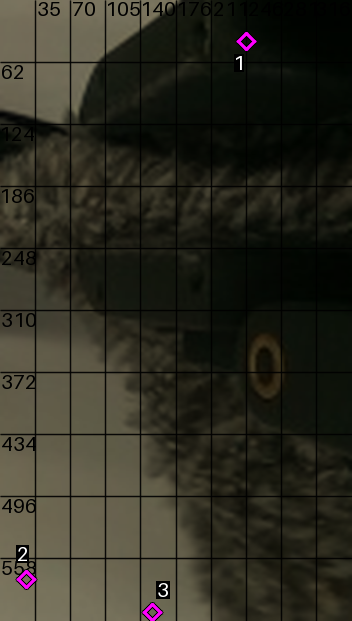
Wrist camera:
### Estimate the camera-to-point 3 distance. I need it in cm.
18.8

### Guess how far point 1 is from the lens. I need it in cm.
7.4

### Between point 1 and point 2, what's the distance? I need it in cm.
15.5

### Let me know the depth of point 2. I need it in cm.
19.2

